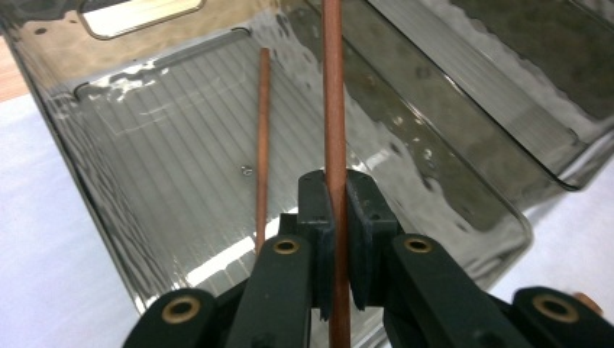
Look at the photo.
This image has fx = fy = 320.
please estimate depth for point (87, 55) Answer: 9.0 in
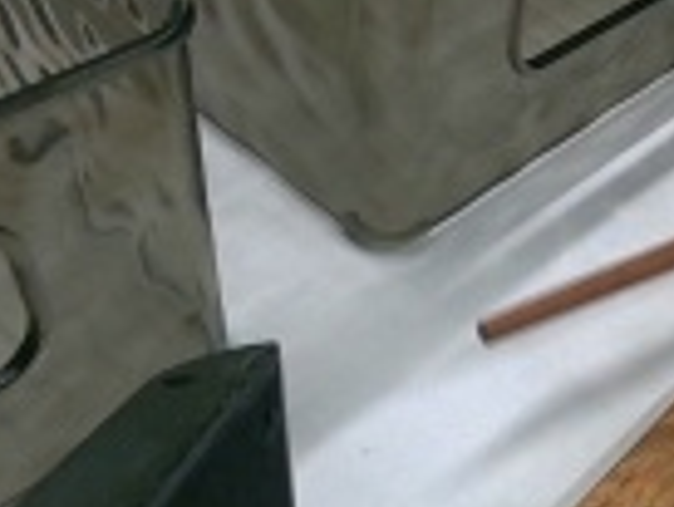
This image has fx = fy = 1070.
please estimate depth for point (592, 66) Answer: 9.4 in
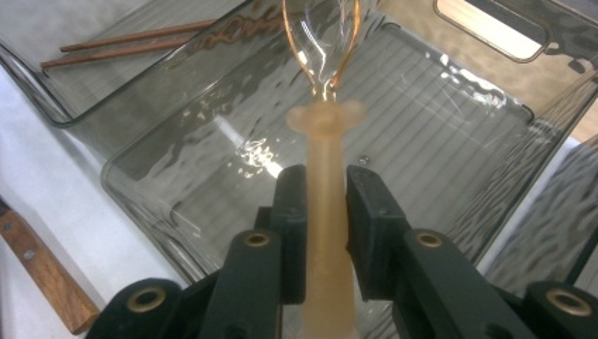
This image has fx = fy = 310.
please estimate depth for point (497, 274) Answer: 7.4 in
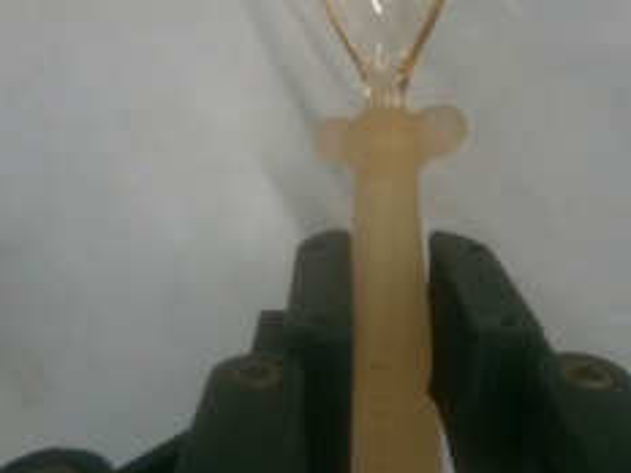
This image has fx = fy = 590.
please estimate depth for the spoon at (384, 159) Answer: 3.3 in
